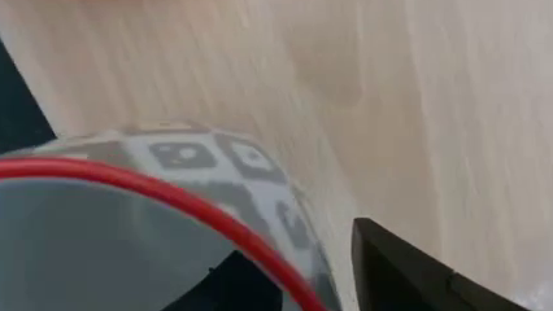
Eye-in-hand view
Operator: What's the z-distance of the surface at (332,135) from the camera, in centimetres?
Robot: About 15.1 cm.
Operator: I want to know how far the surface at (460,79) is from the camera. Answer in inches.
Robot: About 5.7 in.
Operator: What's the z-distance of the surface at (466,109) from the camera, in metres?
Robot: About 0.147 m.
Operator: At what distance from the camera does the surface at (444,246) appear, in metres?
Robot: About 0.158 m.
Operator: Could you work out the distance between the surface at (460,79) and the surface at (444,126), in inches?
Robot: About 0.7 in.
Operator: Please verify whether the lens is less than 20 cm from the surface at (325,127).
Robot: Yes.
